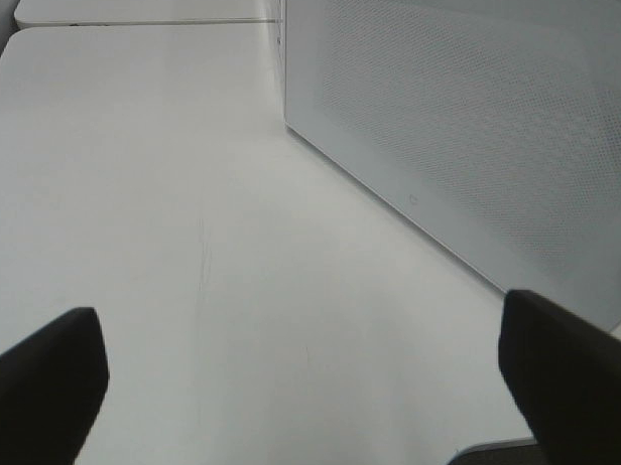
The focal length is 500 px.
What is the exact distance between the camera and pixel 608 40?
0.248 metres

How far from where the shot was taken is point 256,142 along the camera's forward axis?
51.9 cm

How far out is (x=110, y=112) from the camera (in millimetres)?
539

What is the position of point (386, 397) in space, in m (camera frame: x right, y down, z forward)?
(0.054, 0.116, 0.359)

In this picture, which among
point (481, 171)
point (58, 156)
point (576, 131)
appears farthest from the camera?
point (58, 156)

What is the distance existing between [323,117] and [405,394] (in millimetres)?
257

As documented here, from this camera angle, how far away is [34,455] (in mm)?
93

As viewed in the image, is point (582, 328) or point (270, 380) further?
point (270, 380)

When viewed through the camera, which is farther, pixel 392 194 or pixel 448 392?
pixel 392 194

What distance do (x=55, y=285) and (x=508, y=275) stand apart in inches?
14.09

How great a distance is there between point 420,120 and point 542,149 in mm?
96

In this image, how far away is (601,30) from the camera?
0.248 m

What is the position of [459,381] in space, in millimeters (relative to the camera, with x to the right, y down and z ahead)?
(108, 108, 369)

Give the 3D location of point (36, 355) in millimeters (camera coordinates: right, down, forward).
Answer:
(-51, 23, 94)

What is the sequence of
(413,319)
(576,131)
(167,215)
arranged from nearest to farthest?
(576,131), (413,319), (167,215)

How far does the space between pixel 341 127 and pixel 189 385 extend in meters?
0.256

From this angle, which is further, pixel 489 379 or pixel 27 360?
pixel 489 379

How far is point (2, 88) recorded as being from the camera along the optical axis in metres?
0.555

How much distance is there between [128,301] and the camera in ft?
1.297

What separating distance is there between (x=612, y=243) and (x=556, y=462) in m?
0.244

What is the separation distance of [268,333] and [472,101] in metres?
0.223

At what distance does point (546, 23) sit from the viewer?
268 mm

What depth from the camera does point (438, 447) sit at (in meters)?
0.341
